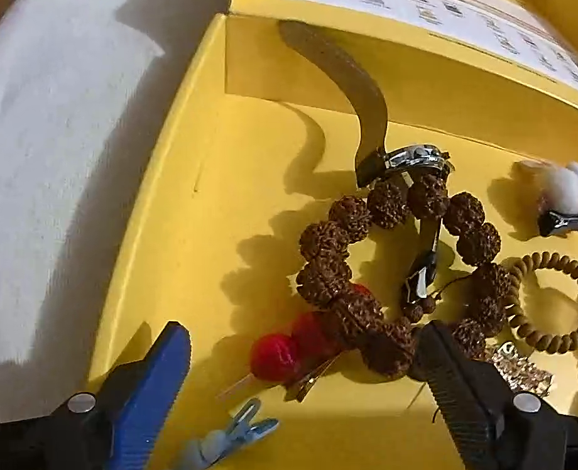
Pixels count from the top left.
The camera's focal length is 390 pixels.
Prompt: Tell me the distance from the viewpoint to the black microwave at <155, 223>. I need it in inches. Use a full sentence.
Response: I can't tell, because I don't see any black microwave.

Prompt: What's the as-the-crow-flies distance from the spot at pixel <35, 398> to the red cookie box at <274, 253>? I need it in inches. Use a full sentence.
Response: I'd need a view that shows the red cookie box, and this one doesn't.

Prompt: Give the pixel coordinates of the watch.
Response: <413, 159>

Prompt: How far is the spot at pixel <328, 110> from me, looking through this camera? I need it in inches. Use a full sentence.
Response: The distance from the camera to the spot at pixel <328, 110> is 8.5 inches.

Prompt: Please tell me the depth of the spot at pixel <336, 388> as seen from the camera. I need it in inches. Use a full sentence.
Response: From where the picture was taken, the spot at pixel <336, 388> is about 5.7 inches away.

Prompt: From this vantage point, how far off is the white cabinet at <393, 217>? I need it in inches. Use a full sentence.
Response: The camera can't see the white cabinet from here.

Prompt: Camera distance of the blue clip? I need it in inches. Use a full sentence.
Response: In this image, the depth of the blue clip is roughly 4.7 inches.

